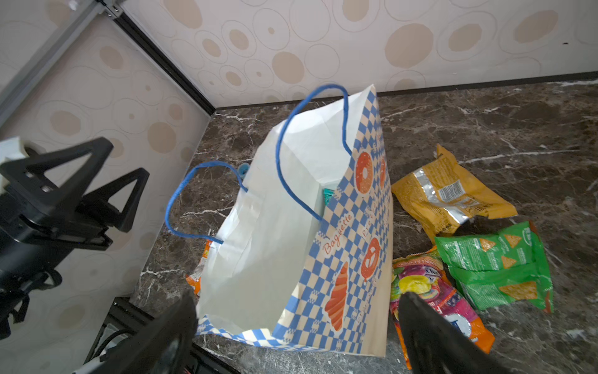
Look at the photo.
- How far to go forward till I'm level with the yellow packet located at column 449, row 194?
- Roughly 0.283 m.
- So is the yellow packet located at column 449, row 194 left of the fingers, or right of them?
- Right.
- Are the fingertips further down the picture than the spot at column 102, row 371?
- No.
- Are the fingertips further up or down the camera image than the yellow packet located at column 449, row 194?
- Down.
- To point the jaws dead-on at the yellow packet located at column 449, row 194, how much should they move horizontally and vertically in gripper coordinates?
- 0.291 m right; 0.107 m down.
